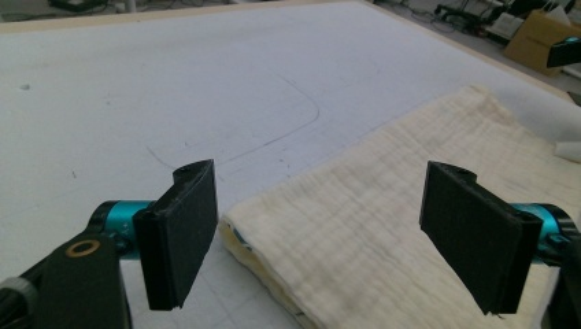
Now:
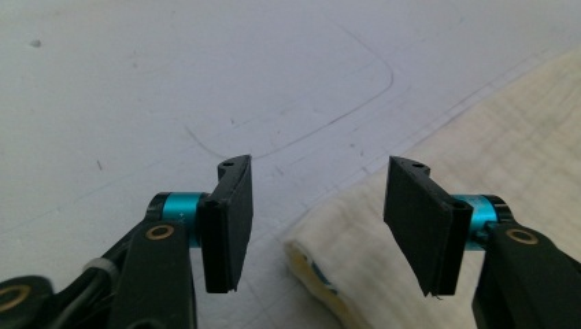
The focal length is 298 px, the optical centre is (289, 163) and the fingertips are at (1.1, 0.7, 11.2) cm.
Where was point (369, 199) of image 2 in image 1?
[284, 191]
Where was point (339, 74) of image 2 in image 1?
[275, 110]
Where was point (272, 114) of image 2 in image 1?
[218, 138]
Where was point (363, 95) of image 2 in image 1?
[294, 125]
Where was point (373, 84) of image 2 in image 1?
[302, 117]
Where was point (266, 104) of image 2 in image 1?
[214, 131]
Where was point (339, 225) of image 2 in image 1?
[259, 208]
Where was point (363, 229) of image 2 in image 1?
[278, 211]
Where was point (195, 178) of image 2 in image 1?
[152, 184]
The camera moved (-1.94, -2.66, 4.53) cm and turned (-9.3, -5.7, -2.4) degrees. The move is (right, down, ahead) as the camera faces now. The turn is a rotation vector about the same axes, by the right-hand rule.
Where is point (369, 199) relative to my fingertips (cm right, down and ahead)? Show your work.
In image 1: (284, 191)
Lens distortion: small
With the camera's turn undone = (284, 191) rotated by (9.3, 5.7, 2.4) degrees = (314, 143)
Disparity in y = 143 − 199 = -56 px
Pixels from centre = 143 − 163 = -20 px
Depth = (focal length × move down − pixels from centre × move ahead) ÷ disparity = (298 × (-2.66) − (-20) × 4.53) ÷ (-56) = (-792.68 − (-90.6)) ÷ (-56) = -702.08 ÷ (-56) = 12.5 cm
Right of the camera = (x − centre x) × depth ÷ focal length = (369 − 289) × 12.5 ÷ 298 = 3.4 cm
Down from the camera = (y − centre y) × depth ÷ focal length = (199 − 163) × 12.5 ÷ 298 = 1.5 cm
From the fingertips = (right, down, depth) − fingertips = (3.4, 1.5, 12.5) − (1.1, 0.7, 11.2) = (2.3, 0.8, 1.3) cm
Between the fingers? maybe
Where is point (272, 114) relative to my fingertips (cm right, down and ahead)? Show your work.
In image 1: (218, 138)
Lens distortion: small
With the camera's turn undone = (218, 138) rotated by (9.3, 5.7, 2.4) degrees = (249, 87)
Disparity in y = 87 − 114 = -27 px
Pixels from centre = 87 − 163 = -76 px
Depth = (focal length × move down − pixels from centre × move ahead) ÷ disparity = (298 × (-2.66) − (-76) × 4.53) ÷ (-27) = (-792.68 − (-344.28)) ÷ (-27) = -448.4 ÷ (-27) = 16.6 cm
Right of the camera = (x − centre x) × depth ÷ focal length = (272 − 289) × 16.6 ÷ 298 = -0.9 cm
Down from the camera = (y − centre y) × depth ÷ focal length = (114 − 163) × 16.6 ÷ 298 = -2.7 cm
From the fingertips = (right, down, depth) − fingertips = (-0.9, -2.7, 16.6) − (1.1, 0.7, 11.2) = (-2.0, -3.4, 5.4) cm
Between the fingers? no
